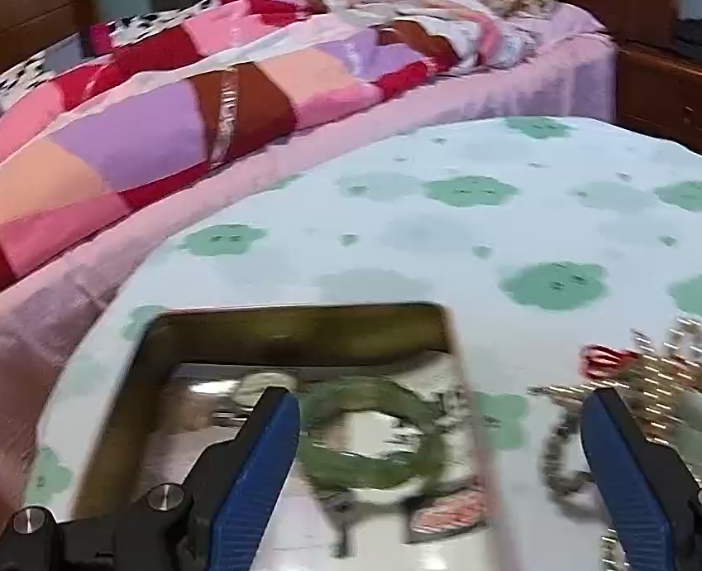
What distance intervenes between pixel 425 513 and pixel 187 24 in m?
1.18

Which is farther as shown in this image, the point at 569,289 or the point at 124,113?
the point at 124,113

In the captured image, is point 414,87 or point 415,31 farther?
point 415,31

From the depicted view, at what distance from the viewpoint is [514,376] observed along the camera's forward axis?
0.799 feet

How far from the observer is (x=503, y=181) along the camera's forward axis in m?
0.38

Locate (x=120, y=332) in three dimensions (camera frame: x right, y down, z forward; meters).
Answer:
(-0.146, 0.030, 0.296)

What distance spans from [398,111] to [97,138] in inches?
22.51

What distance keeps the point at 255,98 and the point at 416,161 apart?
1.760ft

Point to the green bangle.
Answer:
(369, 438)

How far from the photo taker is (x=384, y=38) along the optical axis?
1083 mm

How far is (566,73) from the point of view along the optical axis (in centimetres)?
116.2

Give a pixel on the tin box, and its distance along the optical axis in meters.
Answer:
(301,330), 0.245 meters

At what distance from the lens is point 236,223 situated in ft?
1.24

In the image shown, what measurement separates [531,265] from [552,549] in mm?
183

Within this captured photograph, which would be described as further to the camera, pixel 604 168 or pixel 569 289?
pixel 604 168

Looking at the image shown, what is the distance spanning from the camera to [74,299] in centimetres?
66.5

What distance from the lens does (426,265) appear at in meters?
0.32

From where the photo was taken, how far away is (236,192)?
31.45 inches

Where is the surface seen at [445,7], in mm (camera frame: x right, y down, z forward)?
(226, -734, 1183)
